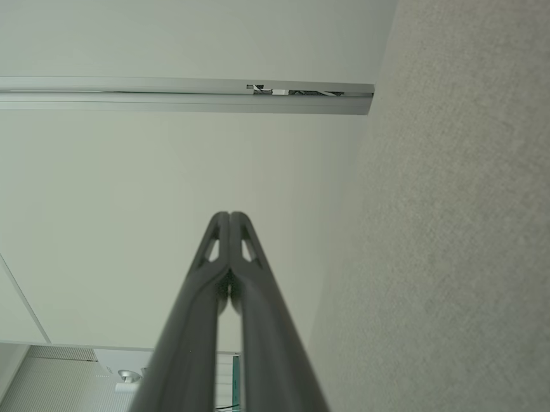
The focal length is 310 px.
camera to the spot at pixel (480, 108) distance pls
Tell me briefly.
Close to 199 millimeters.
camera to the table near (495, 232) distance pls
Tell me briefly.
Close to 186 millimeters.
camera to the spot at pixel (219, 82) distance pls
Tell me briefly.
Close to 626 millimeters.
